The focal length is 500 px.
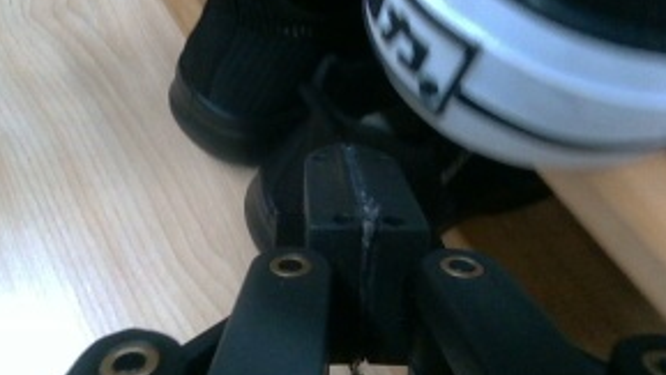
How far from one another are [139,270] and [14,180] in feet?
0.307

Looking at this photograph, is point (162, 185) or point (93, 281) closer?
point (93, 281)

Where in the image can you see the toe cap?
[547,72]

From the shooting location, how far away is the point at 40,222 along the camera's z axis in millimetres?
268

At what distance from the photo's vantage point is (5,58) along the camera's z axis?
310 millimetres

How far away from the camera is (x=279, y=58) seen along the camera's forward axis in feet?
0.770

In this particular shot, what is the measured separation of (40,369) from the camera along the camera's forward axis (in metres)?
0.237

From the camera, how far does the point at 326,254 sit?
8.5 cm

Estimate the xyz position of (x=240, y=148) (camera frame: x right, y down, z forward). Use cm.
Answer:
(-5.1, -2.2, 27.1)

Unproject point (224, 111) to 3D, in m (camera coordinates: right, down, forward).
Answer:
(-0.056, -0.040, 0.255)

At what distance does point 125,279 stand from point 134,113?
107 mm

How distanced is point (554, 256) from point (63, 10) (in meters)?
0.361

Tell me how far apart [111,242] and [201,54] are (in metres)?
0.116

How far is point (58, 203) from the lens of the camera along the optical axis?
274 millimetres

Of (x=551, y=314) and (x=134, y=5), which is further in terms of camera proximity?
(x=134, y=5)

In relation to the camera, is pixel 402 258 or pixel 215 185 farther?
pixel 215 185

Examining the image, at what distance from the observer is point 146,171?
29.1cm

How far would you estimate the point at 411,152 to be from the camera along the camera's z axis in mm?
202
